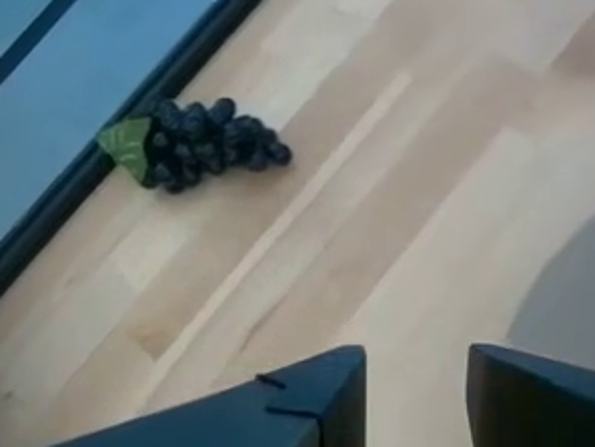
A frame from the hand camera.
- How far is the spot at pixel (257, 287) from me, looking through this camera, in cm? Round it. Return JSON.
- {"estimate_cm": 48}
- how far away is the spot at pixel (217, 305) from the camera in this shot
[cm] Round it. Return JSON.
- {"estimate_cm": 48}
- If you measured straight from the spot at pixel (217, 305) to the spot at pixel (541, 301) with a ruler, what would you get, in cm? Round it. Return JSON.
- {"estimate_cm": 23}
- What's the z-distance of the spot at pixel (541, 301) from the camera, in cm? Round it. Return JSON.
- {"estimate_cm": 41}
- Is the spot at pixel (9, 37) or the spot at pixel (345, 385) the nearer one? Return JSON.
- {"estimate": "spot at pixel (345, 385)"}
